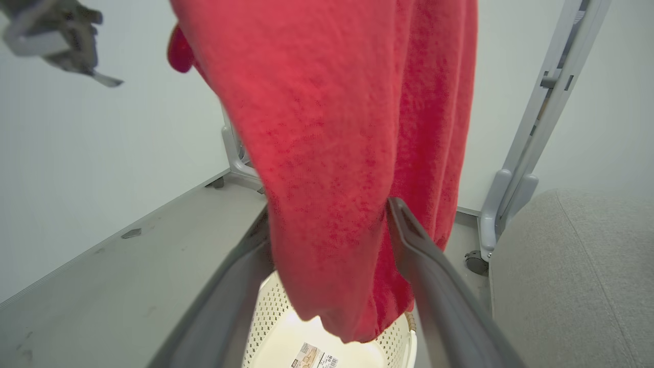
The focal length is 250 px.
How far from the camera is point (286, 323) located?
55.2 cm

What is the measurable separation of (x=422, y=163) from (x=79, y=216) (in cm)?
82.2

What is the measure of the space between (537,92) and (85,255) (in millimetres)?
1228

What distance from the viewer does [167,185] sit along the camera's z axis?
79.5 cm

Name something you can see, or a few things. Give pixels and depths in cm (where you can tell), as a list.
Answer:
- cream perforated basket [273,327]: 53.9 cm
- hanging garment [332,153]

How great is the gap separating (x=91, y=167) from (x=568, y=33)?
1160mm

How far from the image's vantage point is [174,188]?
81.6 centimetres

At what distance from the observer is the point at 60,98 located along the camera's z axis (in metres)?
0.520

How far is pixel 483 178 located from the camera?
74.3cm

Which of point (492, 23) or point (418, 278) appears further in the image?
point (492, 23)

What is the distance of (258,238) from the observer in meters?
0.082

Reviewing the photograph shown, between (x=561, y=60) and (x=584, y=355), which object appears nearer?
(x=584, y=355)

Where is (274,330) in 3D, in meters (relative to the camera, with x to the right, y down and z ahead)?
(-0.109, 0.317, 0.537)

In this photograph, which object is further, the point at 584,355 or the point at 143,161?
the point at 143,161

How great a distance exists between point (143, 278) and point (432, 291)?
32.59 inches

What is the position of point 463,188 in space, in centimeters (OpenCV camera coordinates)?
(42.9, 1.6, 77.4)

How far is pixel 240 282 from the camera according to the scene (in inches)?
2.68

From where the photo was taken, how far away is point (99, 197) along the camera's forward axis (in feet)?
2.081
